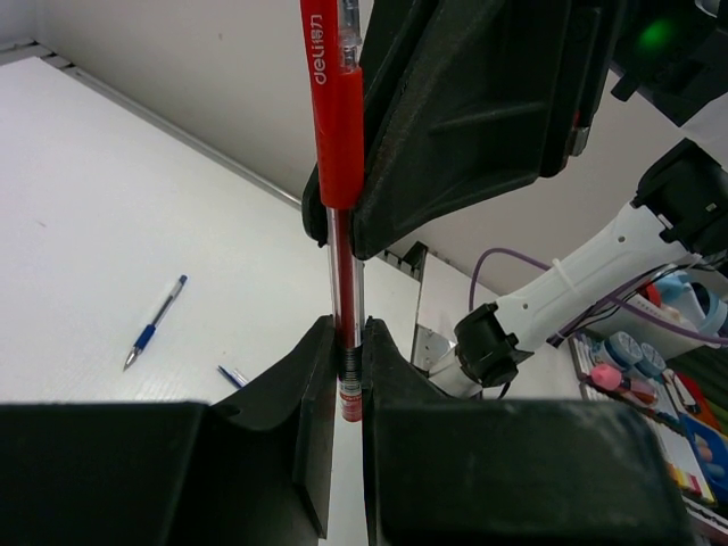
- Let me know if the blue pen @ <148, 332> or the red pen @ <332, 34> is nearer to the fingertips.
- the red pen
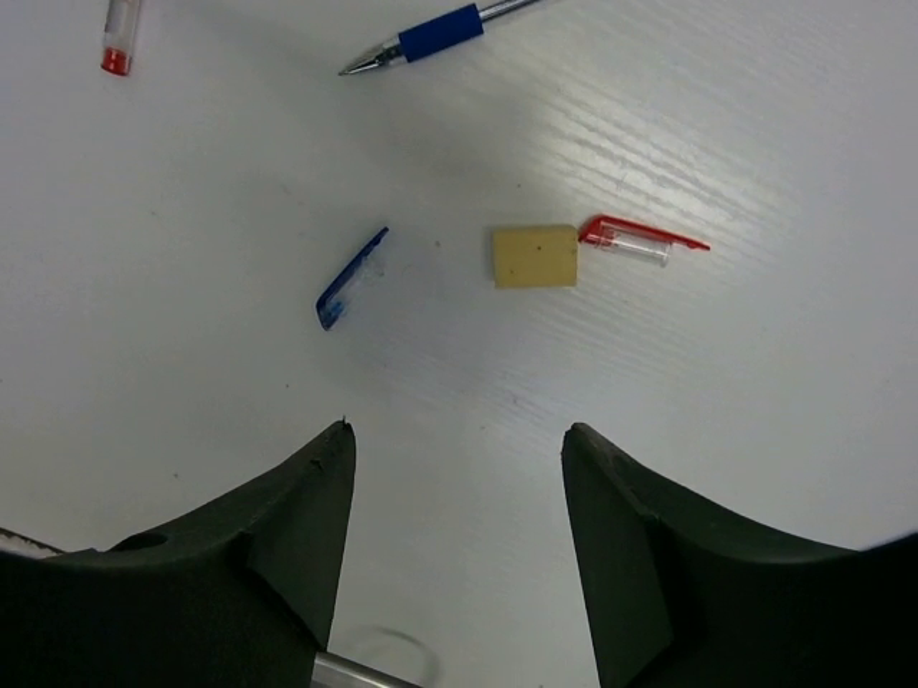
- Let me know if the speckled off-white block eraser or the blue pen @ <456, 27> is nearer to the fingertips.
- the speckled off-white block eraser
